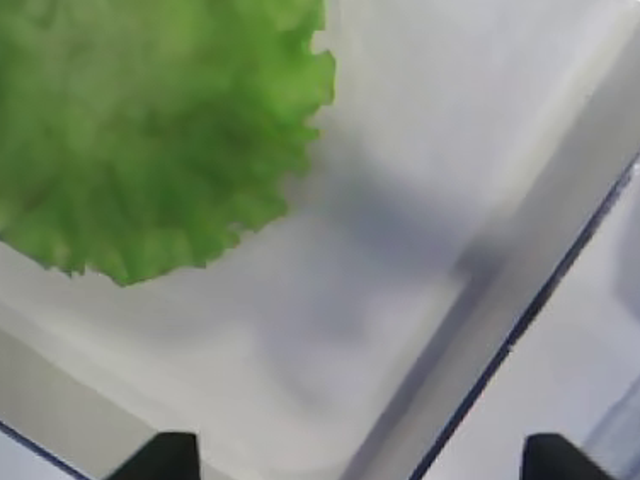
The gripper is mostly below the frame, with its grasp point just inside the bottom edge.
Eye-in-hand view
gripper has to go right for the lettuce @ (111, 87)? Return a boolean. False
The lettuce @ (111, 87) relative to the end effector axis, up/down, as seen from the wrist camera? 4.3 cm up
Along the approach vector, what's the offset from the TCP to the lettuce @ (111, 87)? Approximately 9.7 cm
